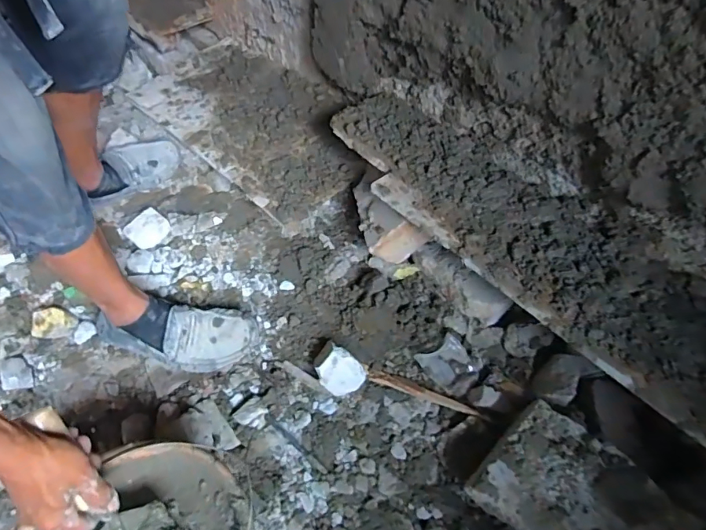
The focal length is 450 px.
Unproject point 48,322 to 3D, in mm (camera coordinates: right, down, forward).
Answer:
(-538, 102, 736)

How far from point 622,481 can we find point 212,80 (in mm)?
1098

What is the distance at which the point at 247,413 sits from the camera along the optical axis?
27.52 inches

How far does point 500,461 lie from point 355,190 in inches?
20.31

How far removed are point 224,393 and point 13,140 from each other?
0.48 m

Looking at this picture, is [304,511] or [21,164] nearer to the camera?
[21,164]

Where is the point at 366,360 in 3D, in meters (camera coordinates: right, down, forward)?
(0.018, 0.165, 0.779)

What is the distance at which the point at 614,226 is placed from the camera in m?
0.77

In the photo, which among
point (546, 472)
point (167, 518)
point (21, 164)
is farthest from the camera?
point (546, 472)

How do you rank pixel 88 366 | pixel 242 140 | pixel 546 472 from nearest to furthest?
pixel 546 472 → pixel 88 366 → pixel 242 140

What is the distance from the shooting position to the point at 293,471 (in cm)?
68.5

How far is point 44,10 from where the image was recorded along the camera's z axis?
0.45 m

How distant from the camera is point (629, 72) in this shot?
2.002ft

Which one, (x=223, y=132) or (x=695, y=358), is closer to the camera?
(x=695, y=358)

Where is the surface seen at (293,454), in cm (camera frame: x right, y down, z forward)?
(-9.8, 30.0, 70.0)

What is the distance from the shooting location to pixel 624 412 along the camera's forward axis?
752 millimetres

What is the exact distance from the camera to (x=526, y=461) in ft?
2.11

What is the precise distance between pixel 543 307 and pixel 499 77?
344 millimetres

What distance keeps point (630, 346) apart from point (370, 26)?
65.2 centimetres

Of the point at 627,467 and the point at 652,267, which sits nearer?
the point at 627,467

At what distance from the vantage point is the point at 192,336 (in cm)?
71.3

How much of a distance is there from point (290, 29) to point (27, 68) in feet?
2.35

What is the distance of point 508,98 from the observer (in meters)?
0.72
